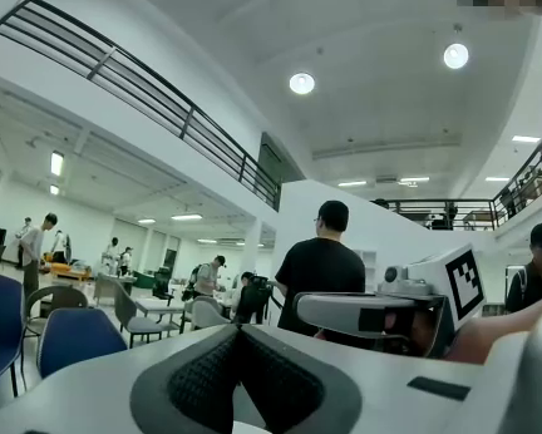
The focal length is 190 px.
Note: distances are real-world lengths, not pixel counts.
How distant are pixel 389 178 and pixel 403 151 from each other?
2.03 m

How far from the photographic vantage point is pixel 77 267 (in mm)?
4502

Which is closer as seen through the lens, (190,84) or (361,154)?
(190,84)

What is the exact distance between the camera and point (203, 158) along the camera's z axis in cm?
316.9

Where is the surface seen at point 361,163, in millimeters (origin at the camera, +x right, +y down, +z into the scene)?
(4061, -2382, 8236)

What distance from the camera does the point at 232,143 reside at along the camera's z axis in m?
4.14

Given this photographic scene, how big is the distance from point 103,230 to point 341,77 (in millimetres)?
9254

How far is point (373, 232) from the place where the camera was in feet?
13.56

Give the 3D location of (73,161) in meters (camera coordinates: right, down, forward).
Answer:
(-3.947, -1.279, 2.604)

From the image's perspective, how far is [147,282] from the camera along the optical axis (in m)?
5.38

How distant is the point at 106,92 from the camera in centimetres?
166.3

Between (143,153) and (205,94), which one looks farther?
(205,94)

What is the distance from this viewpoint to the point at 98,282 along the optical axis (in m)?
3.35

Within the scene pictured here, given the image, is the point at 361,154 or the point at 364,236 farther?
the point at 361,154

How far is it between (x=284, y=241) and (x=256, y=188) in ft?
5.21

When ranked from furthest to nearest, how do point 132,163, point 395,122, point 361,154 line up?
point 361,154, point 395,122, point 132,163

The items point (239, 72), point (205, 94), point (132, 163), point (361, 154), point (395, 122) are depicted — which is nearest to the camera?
point (132, 163)

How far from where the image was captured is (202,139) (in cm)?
349.3

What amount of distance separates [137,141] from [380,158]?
856.8cm

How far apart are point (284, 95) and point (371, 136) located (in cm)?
355.0

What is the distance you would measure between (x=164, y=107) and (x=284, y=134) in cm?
422.0

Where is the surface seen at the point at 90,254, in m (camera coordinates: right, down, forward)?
(-6.432, 1.237, 4.940)

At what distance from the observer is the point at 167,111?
274.0cm
